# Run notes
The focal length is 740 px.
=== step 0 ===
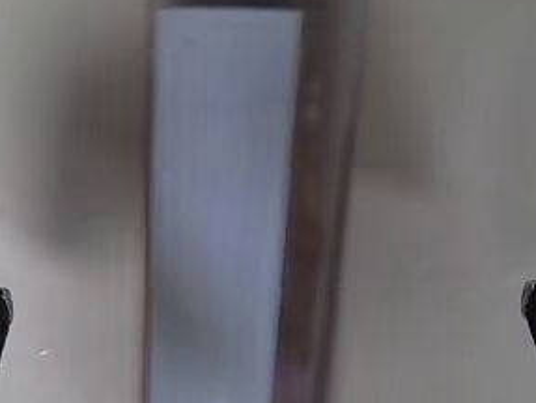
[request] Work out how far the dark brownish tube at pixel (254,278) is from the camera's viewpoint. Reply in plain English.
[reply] Estimated at 9.7cm.
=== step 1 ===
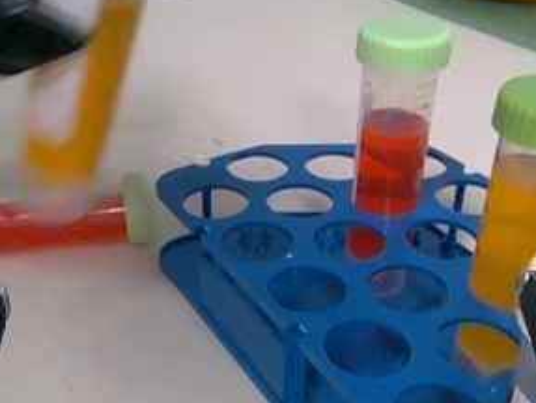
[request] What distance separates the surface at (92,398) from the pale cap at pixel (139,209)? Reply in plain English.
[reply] Roughly 10.5cm in a straight line.
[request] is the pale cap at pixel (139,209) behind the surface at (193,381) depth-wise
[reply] yes
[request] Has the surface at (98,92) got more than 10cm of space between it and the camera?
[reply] yes
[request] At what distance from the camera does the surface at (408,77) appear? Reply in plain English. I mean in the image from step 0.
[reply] The depth is 11.1cm.
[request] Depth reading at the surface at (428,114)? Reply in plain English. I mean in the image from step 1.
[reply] Close to 29.5cm.
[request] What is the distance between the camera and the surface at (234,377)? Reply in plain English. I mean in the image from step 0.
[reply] Depth: 10.0cm.
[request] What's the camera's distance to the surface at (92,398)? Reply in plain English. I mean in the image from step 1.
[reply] 27.5cm, roughly.
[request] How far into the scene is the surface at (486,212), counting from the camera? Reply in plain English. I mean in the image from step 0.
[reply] The depth is 11.5cm.
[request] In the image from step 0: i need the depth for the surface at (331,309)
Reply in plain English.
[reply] The camera is 11.4cm from the surface at (331,309).
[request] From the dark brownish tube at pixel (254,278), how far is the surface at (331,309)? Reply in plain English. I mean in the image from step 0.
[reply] About 2.1cm.
